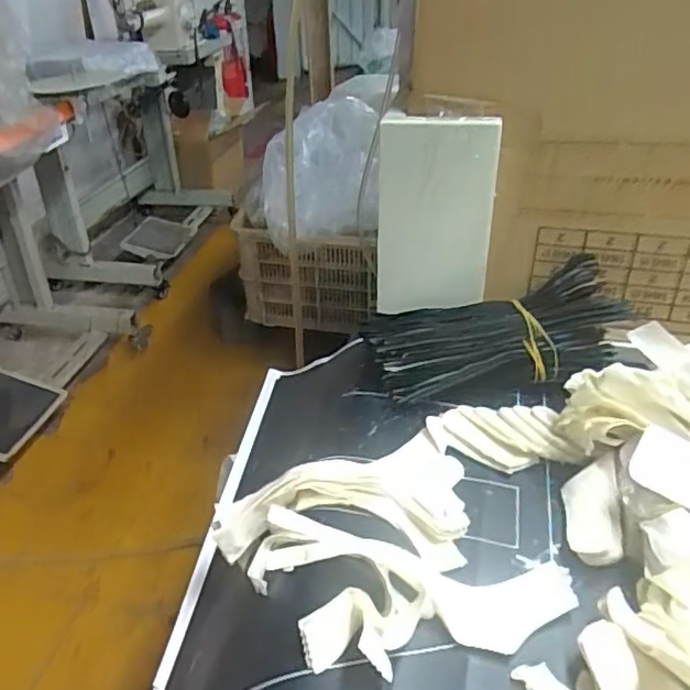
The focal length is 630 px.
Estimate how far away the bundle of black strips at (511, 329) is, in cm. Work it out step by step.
Edges: (380, 376), (626, 303)
Actual size: about 21.2 cm
Size in pixels = sqrt((626 - 380)^2 + (376 - 303)^2) = 257 px
Depth = focal length * actual size / size in pixels = 630 * 21.2 / 257 = 52.0 cm
